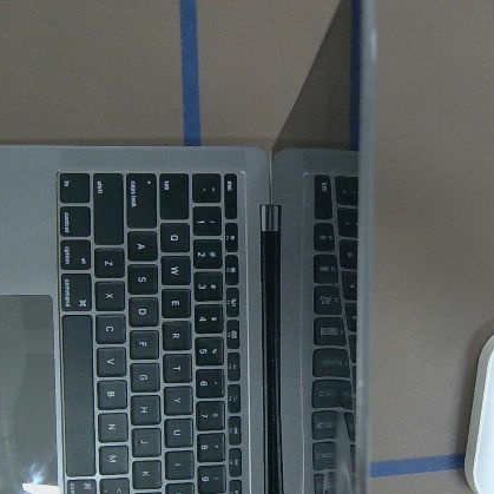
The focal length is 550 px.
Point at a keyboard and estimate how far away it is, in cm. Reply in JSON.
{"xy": [151, 247], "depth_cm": 32.4}
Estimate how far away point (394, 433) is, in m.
0.35
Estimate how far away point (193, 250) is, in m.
0.33
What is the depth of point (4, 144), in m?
0.32
